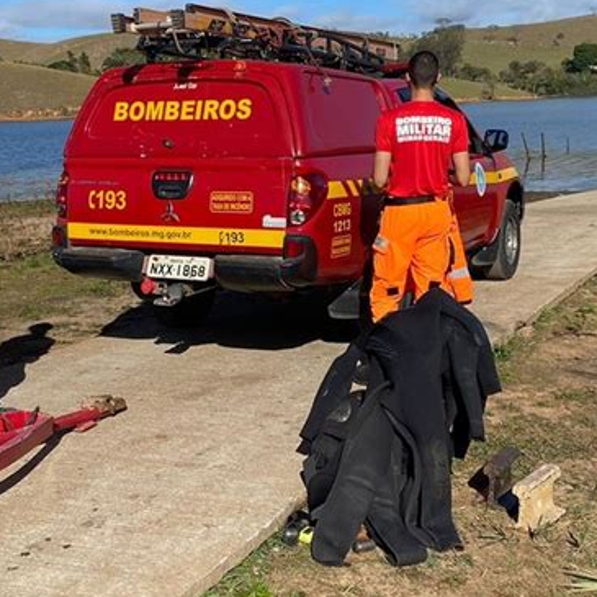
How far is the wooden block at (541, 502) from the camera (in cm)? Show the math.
Edge pixels: (538, 466), (538, 530)
True size ~ 26.6 cm
Size in pixels = 530 - 466 = 64 px
Focal length ~ 990 px
Distance from the camera = focal length * true size / size in pixels = 990 * 26.6 / 64 = 411.5 cm
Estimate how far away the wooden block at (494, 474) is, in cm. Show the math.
Edge pixels: (519, 450), (479, 495)
True size ~ 26.6 cm
Size in pixels = sqrt((519 - 479)**2 + (495 - 450)**2) = 60 px
Distance from the camera = focal length * true size / size in pixels = 990 * 26.6 / 60 = 438.9 cm
